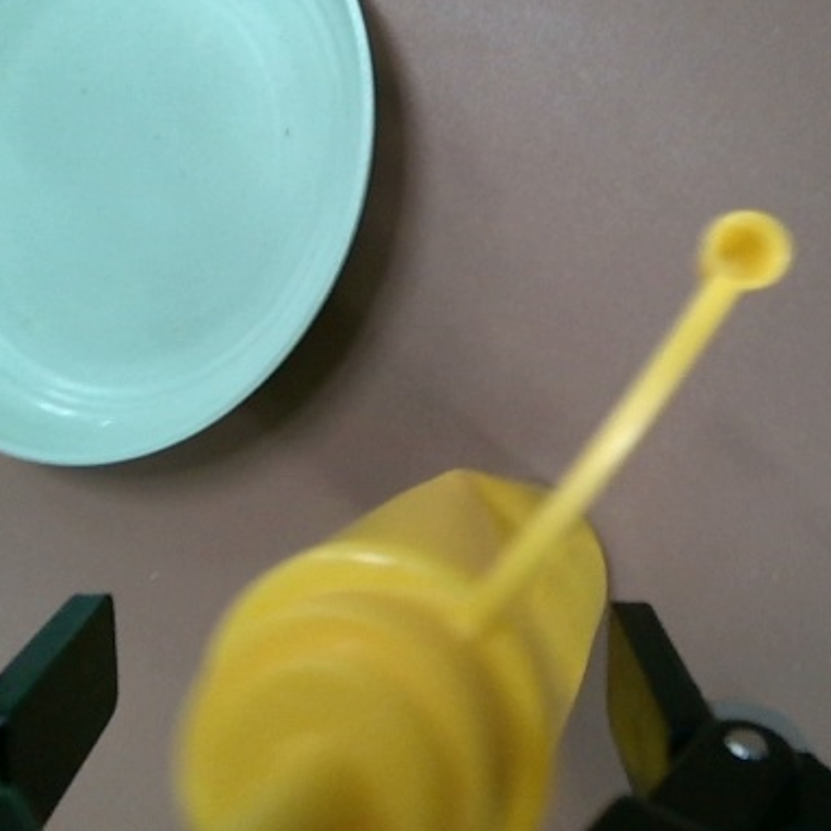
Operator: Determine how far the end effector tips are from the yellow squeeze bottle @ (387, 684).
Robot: approx. 2.1 in
